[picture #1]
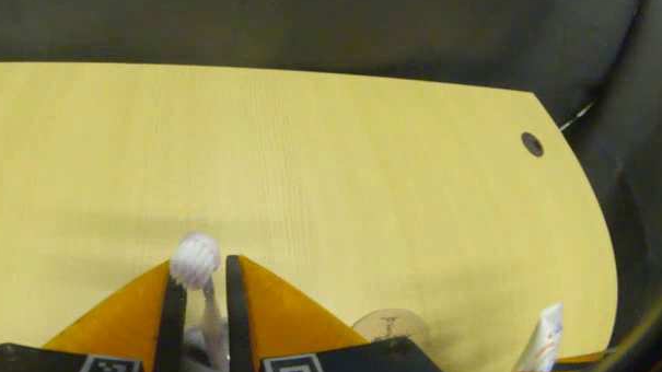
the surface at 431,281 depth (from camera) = 14.3 inches
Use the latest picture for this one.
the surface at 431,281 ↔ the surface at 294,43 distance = 16.7 inches
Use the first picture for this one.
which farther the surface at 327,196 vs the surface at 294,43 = the surface at 294,43
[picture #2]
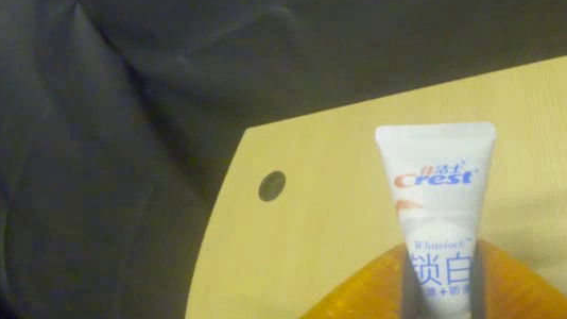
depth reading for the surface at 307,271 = 14.4 inches
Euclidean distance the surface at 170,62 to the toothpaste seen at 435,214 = 25.1 inches
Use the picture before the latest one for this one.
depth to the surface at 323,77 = 19.7 inches
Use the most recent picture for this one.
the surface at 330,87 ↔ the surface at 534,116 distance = 12.9 inches
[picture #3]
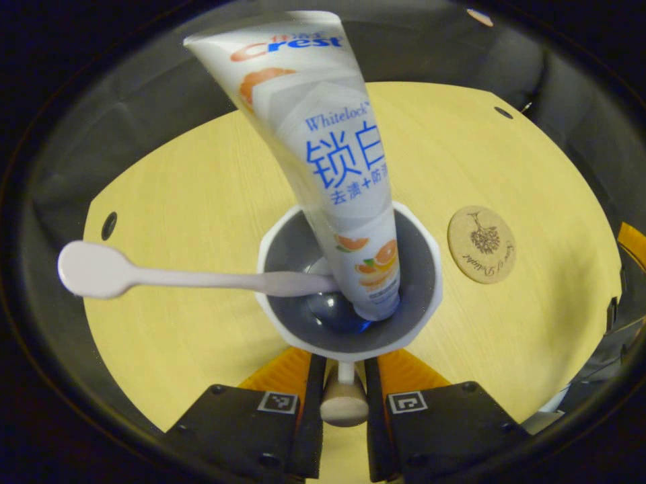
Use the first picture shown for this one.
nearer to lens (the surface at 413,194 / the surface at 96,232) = the surface at 96,232
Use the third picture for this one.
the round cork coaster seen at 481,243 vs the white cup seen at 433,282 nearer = the white cup
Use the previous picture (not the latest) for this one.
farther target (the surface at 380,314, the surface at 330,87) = the surface at 330,87
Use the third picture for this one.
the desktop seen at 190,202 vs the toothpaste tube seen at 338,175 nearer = the toothpaste tube
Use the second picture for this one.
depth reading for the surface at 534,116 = 11.2 inches
